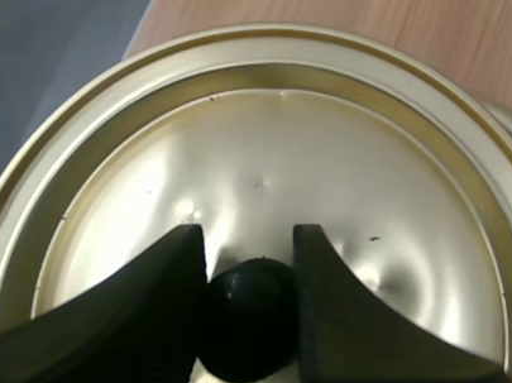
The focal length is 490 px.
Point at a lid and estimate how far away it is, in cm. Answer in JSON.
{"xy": [249, 133], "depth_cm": 15.1}
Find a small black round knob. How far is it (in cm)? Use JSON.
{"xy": [247, 316], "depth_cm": 11.2}
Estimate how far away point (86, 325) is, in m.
0.071
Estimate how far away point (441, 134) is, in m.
0.140
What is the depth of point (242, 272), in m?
0.118
